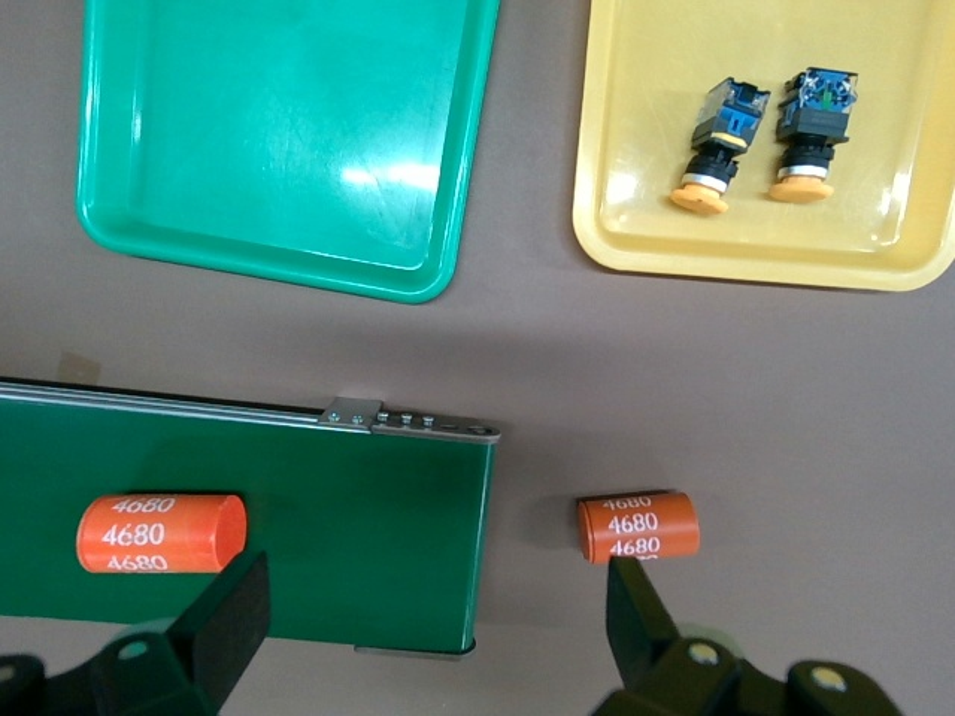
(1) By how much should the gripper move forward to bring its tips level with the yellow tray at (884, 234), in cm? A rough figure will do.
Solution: Still 26cm.
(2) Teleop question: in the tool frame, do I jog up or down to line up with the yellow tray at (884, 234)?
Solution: Go up.
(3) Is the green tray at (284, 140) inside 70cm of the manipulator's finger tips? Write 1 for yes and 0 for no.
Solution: 1
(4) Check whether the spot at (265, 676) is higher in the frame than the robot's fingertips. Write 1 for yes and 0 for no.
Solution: 0.
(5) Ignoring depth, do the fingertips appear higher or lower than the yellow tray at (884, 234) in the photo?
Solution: In the photo, the fingertips appear lower than the yellow tray at (884, 234).
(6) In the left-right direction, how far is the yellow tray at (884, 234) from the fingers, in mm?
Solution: Just about 302mm to the right.
